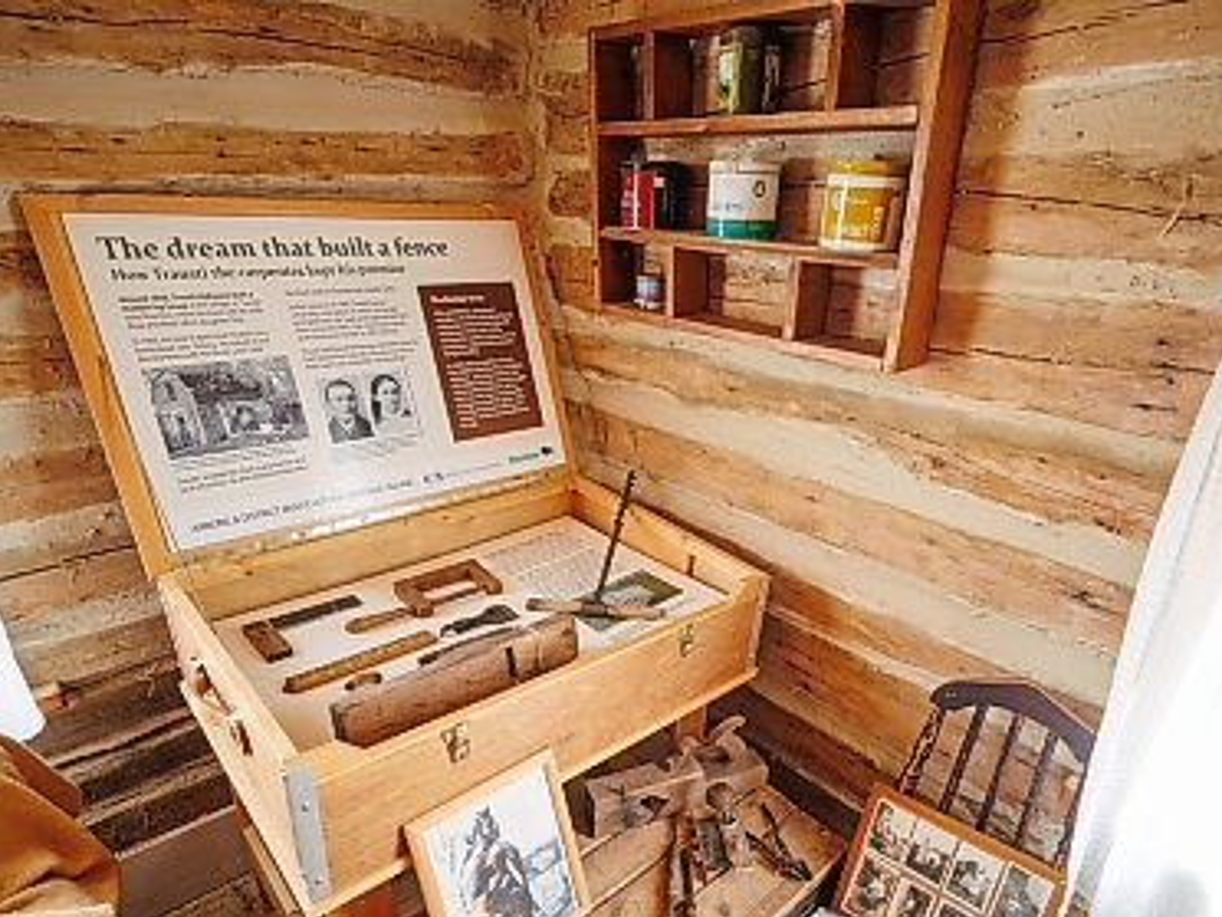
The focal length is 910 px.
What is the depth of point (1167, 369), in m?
0.930
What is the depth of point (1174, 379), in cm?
92.7
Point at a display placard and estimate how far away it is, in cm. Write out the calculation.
Position in the image: (300, 353)
Edge pixels: (64, 320), (550, 392)
Size in the image = sqrt((550 - 64)**2 + (392 - 320)**2) = 491 px
True size ~ 72.4 cm
Distance from the camera = focal length * true size / size in the image = 910 * 72.4 / 491 = 134.2 cm
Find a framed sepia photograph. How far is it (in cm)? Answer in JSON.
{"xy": [497, 872], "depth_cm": 108.1}
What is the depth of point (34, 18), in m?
1.107
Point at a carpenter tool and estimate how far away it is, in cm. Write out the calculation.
Position in the image: (454, 678)
Edge pixels: (333, 728), (573, 629)
Size in the image = sqrt((573 - 333)**2 + (728 - 629)**2) = 260 px
True size ~ 30.2 cm
Distance from the camera = focal length * true size / size in the image = 910 * 30.2 / 260 = 105.7 cm
